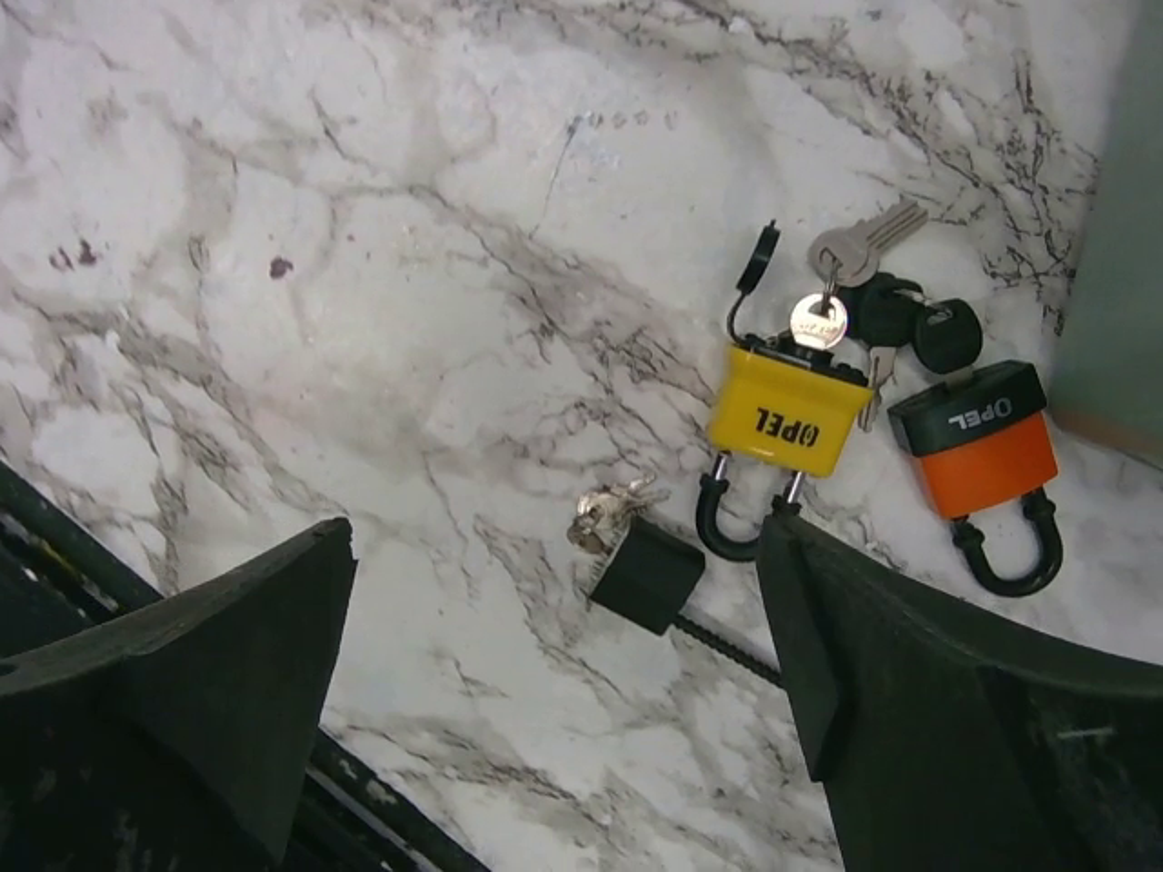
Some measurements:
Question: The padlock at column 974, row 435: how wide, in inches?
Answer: 1.6 inches

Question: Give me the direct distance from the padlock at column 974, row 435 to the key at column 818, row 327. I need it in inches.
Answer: 2.4 inches

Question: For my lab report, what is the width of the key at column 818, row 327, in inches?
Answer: 0.7 inches

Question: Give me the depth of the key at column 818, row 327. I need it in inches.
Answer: 9.4 inches

